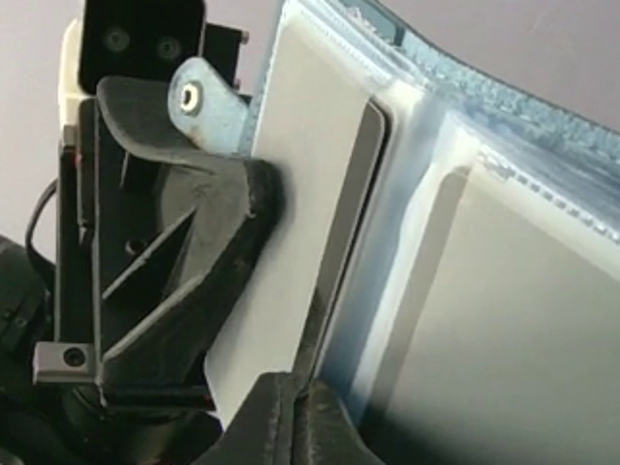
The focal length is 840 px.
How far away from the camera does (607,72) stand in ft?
1.94

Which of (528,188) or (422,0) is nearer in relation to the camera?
(528,188)

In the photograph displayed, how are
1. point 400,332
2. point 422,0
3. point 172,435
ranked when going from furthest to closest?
point 422,0, point 172,435, point 400,332

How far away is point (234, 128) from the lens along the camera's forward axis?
0.21 m

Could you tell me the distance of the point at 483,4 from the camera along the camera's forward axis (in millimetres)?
586

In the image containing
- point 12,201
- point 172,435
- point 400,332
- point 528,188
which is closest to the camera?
point 528,188

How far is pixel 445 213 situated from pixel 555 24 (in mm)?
513

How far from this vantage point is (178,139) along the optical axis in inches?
9.08

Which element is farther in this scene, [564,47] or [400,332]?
[564,47]

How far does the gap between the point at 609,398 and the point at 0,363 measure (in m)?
0.27

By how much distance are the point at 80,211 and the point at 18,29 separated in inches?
16.32

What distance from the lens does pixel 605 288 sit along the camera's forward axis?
0.09 meters

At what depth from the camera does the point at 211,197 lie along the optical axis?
0.18 meters

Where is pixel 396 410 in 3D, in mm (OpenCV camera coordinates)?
(13, 27, 125)

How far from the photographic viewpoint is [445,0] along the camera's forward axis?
58.6cm

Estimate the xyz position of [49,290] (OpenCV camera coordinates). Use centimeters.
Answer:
(-9.8, 2.2, 31.4)

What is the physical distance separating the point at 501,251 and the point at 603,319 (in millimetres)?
17

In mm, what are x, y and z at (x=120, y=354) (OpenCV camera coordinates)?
(-46, 30, 200)

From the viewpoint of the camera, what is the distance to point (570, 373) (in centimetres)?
9.9

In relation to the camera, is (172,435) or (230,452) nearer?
(230,452)

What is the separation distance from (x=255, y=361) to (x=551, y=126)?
0.09 metres

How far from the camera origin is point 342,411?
12.3 centimetres

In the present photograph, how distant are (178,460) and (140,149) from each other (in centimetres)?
15.4
